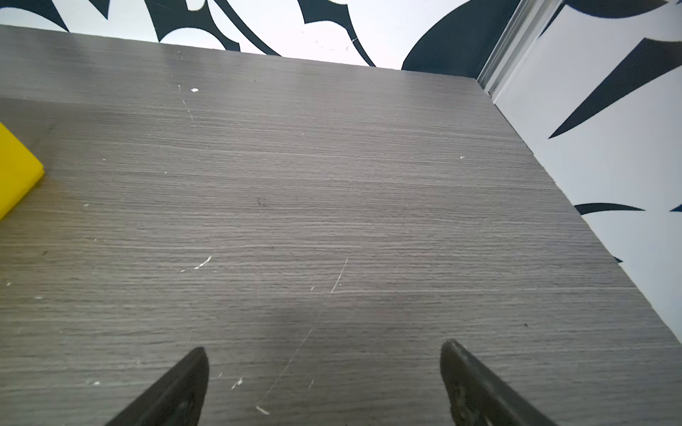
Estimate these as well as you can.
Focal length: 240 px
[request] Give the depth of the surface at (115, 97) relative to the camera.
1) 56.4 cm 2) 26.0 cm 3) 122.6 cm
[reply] 2
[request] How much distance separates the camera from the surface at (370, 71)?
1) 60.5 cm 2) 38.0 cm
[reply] 2
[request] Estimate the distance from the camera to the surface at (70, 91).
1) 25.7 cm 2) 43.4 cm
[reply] 1
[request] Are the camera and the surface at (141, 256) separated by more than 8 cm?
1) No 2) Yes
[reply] 2
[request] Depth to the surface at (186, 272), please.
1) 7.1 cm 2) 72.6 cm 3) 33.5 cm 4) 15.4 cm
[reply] 4
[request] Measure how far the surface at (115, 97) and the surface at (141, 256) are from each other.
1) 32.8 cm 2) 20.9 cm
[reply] 2
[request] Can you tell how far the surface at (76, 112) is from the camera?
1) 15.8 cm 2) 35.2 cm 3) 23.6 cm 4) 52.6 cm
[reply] 3
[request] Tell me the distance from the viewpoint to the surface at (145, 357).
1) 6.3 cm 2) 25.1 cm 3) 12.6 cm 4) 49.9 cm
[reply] 3
